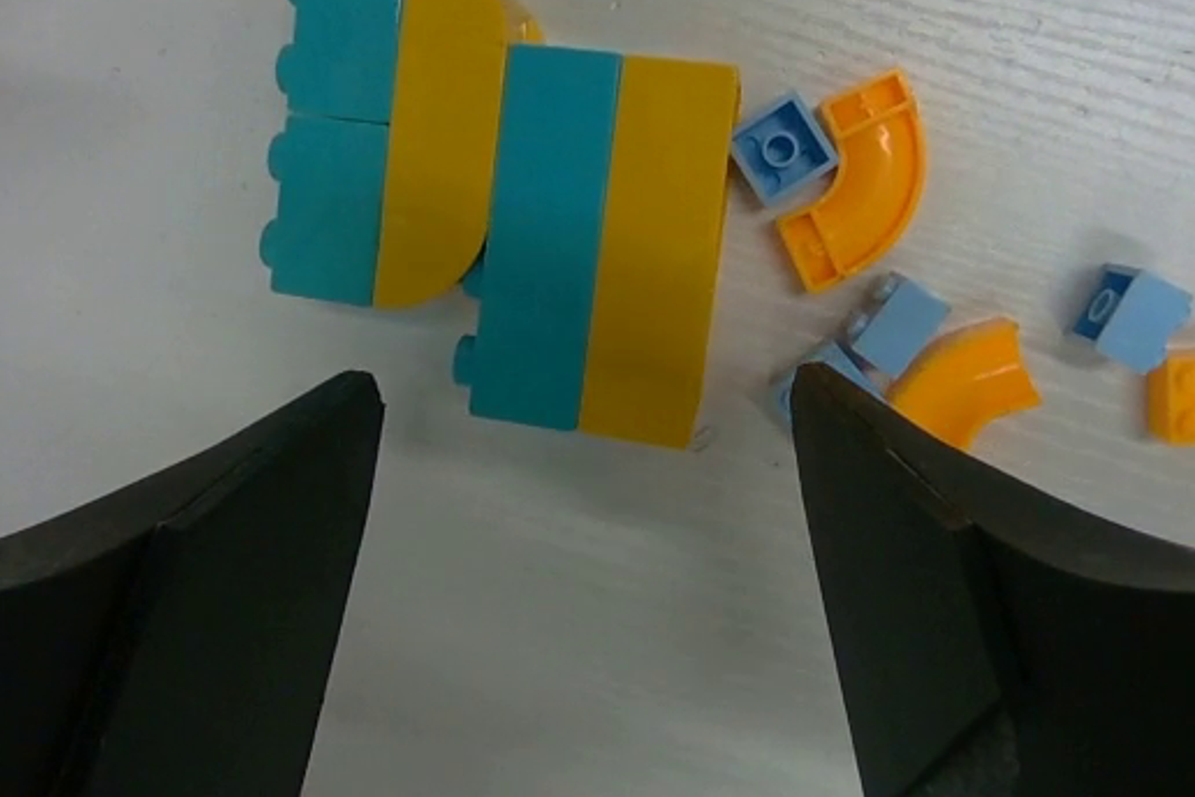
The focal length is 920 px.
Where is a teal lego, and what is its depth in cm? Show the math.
Pixel: (522, 364)
Edge pixels: (512, 421), (559, 48)
Span in pixels = √((559 − 512)² + (421 − 48)²) = 376 px
True span ≈ 6.3 cm
Distance from the camera = focal length × true span ÷ span in pixels = 920 × 6.3 ÷ 376 = 15.4 cm
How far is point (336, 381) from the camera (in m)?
0.137
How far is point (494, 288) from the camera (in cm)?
15.5
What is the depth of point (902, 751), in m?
0.093
